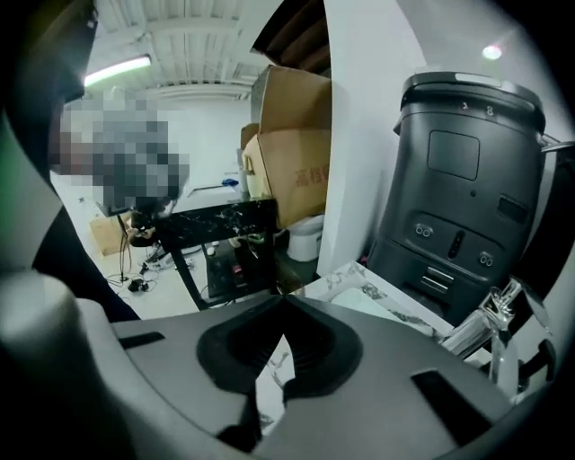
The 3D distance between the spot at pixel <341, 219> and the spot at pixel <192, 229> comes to 0.62 m.
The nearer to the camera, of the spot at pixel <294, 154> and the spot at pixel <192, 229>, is the spot at pixel <192, 229>.
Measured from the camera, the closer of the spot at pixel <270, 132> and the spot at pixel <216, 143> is the spot at pixel <270, 132>.
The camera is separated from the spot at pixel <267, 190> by 0.64 m.
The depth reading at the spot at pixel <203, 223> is 0.48 m.
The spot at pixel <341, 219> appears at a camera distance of 0.58 m.
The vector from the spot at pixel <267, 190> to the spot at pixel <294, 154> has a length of 0.22 m.
